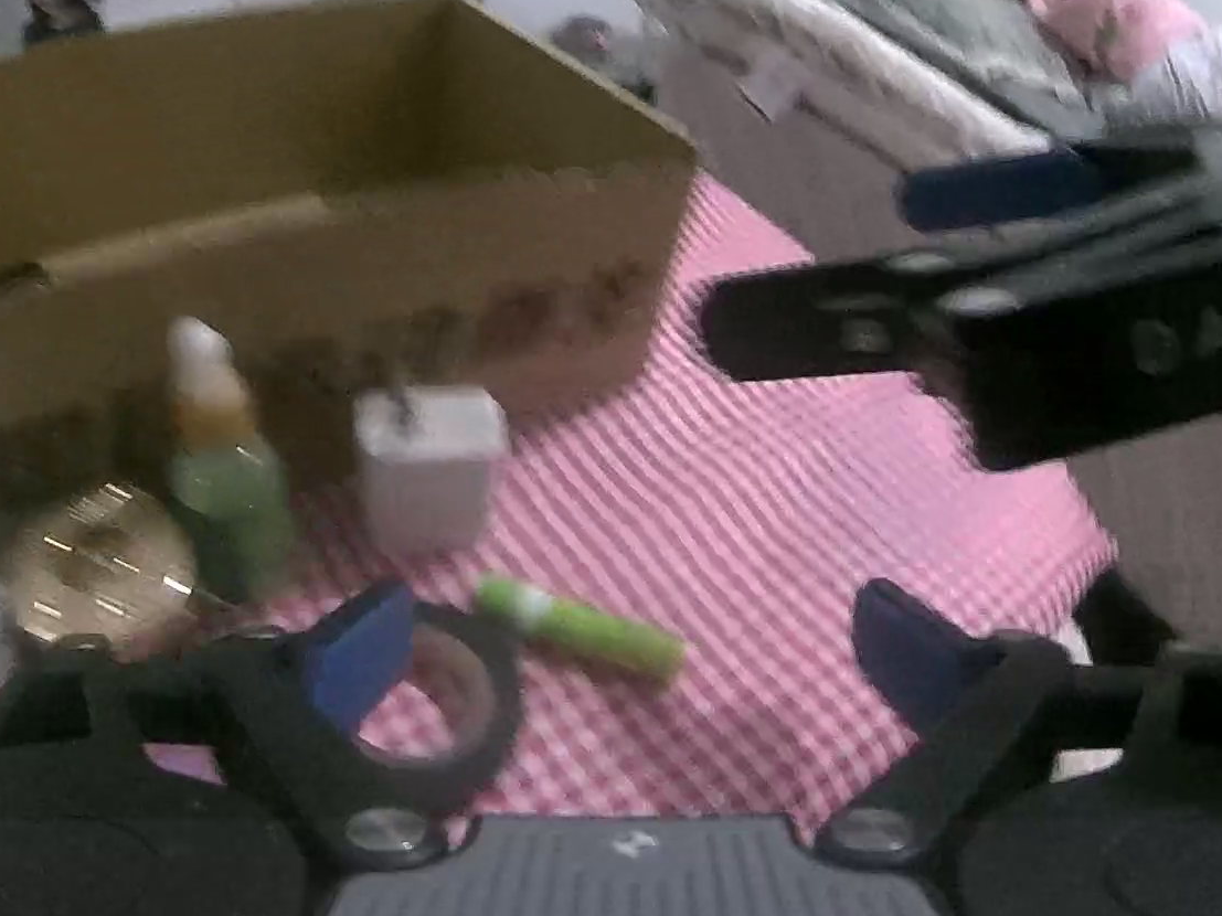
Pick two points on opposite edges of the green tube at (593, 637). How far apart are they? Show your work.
True span ≈ 6.7 cm
Endpoints: (473, 597), (682, 667)
Span in the image = sqrt((682 - 473)^2 + (667 - 597)^2) = 220 px
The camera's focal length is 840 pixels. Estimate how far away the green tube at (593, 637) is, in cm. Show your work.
Distance from the camera = focal length * true span / span in the image = 840 * 6.7 / 220 = 25.6 cm
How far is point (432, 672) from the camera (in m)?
0.23
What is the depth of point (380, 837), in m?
0.06
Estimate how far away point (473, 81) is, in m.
0.40
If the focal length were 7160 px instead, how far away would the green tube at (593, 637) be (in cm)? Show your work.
Distance from the camera = focal length * true span / span in the image = 7160 * 6.7 / 220 = 218.1 cm
